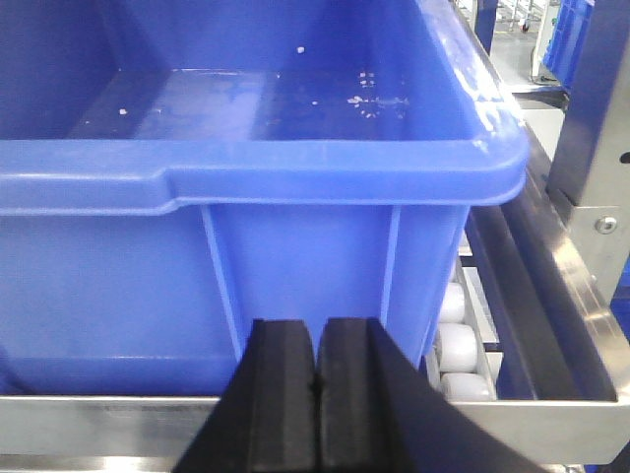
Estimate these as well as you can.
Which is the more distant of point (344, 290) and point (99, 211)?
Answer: point (344, 290)
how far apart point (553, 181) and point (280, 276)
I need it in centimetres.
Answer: 26.0
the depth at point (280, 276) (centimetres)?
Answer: 20.5
